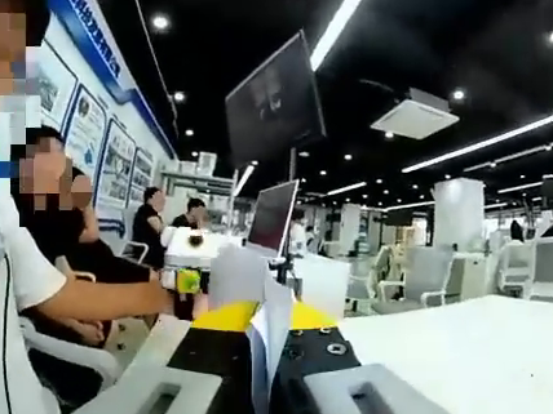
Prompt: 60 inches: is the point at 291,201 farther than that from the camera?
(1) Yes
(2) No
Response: 2

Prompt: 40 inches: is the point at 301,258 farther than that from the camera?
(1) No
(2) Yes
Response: 2

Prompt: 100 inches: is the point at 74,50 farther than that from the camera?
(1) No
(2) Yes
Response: 1

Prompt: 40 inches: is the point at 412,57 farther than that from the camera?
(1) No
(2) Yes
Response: 2

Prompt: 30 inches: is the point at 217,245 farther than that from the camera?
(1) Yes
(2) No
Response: 2

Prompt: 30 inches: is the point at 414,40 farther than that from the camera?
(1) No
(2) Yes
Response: 2

